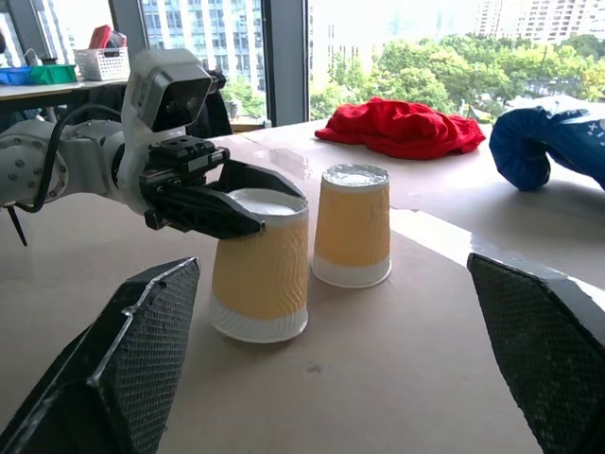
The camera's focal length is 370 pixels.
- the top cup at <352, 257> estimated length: 10.0cm.
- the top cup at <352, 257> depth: 29.7cm.
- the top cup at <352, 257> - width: 5.6cm.
